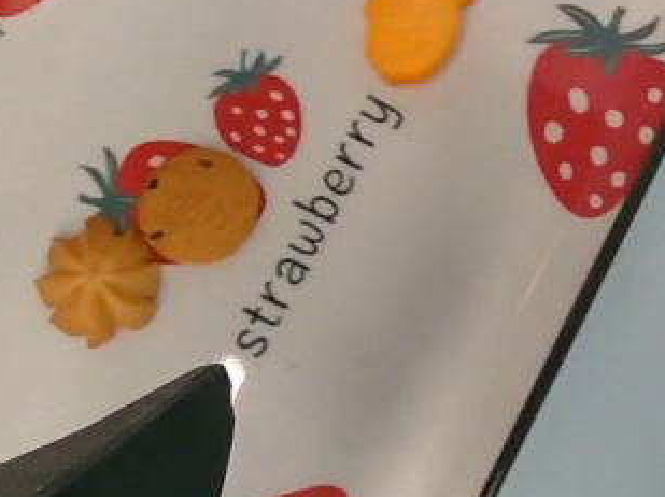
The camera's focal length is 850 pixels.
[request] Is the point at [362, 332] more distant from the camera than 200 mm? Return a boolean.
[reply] true
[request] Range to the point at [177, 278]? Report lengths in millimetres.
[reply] 320 mm
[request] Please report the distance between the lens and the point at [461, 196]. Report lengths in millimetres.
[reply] 320 mm
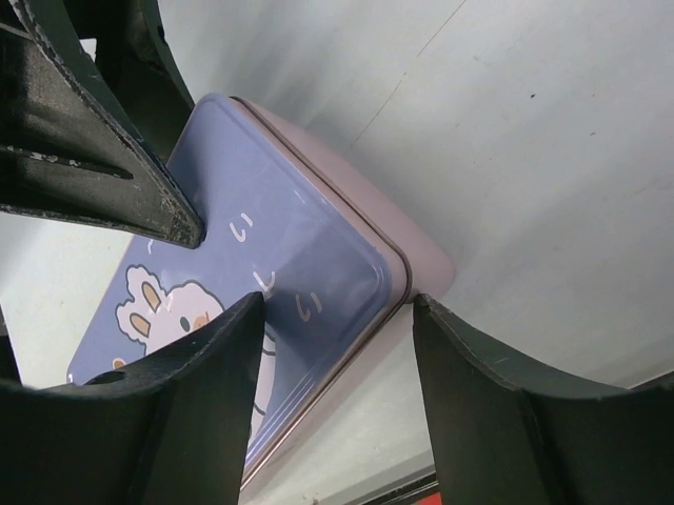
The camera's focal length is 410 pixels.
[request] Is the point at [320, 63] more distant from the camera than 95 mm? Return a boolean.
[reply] true
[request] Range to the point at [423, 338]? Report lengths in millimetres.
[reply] 129 mm
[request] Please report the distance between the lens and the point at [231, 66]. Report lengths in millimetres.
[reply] 247 mm
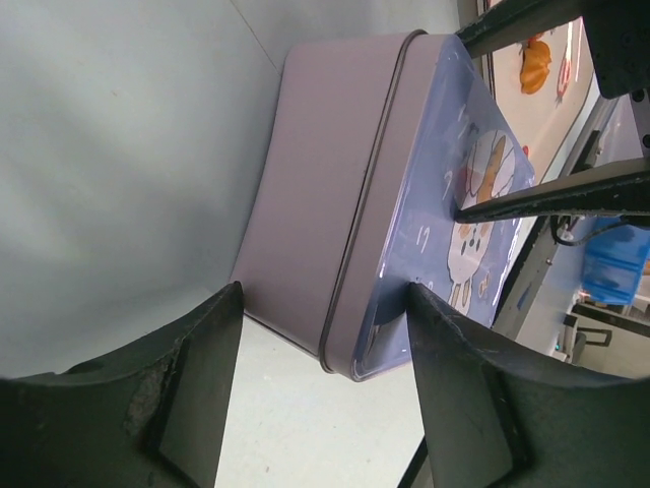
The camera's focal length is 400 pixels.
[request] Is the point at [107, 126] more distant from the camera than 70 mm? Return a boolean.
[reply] true
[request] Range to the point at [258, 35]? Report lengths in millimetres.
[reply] 142 mm
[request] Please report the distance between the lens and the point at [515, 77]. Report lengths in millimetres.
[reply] 327 mm
